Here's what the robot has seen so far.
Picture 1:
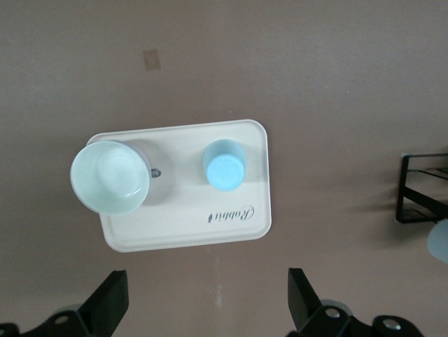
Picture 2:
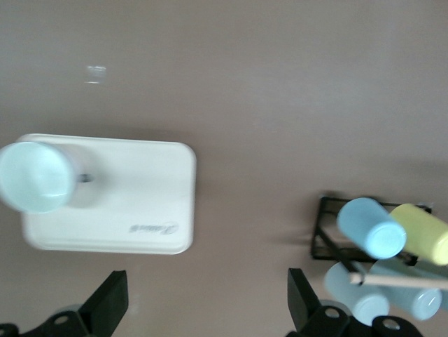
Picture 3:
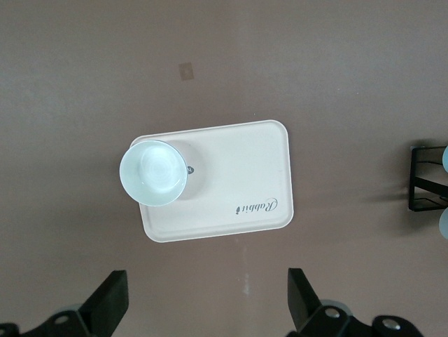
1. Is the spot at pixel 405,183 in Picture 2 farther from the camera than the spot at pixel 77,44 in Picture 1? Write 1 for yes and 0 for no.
1
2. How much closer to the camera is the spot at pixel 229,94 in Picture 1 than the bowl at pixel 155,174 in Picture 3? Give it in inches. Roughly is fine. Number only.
3
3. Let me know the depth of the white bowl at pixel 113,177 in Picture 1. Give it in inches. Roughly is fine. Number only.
18
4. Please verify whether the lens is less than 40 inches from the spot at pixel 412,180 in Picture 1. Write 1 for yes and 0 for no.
1
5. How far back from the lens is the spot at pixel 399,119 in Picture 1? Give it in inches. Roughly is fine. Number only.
19
